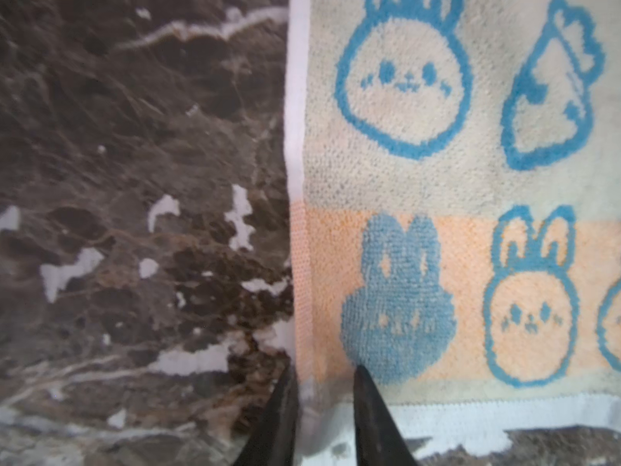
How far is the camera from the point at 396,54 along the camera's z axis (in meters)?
0.08

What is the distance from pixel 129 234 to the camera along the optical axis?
0.291 feet

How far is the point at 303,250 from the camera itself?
3.63 inches

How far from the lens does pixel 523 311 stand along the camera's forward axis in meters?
0.10

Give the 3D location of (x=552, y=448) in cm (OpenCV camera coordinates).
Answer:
(10.9, 9.1, 11.1)

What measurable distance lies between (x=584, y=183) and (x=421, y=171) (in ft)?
0.21

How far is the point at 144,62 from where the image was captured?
8.4 cm

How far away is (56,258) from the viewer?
0.09 metres

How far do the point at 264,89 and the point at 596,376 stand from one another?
0.569 ft

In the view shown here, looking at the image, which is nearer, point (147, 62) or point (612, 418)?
point (147, 62)

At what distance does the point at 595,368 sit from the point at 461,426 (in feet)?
0.21

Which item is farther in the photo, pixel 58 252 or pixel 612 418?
pixel 612 418

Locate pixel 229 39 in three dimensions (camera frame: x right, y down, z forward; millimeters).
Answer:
(-25, -58, 85)

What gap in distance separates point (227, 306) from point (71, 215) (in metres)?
0.06

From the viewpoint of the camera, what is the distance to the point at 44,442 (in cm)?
9.4

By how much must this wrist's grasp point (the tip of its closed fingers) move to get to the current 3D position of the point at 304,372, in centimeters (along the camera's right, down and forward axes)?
(-0.6, -0.3, 0.2)

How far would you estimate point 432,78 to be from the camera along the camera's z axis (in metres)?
0.09

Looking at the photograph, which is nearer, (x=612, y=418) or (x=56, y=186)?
(x=56, y=186)

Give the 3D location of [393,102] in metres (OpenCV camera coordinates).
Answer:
(0.028, -0.041, 0.086)

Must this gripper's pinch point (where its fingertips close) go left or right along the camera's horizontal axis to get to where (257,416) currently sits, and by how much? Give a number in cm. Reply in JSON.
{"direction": "left", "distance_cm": 2.4}

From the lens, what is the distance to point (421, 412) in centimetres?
10.3

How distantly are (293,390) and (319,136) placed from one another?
77 mm

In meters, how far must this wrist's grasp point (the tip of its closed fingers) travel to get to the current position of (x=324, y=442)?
0.03

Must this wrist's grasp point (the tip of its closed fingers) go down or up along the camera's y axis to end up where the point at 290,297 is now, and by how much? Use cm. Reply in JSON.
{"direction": "up", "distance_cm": 2.9}

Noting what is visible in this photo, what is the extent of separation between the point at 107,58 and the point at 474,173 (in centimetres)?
12.4
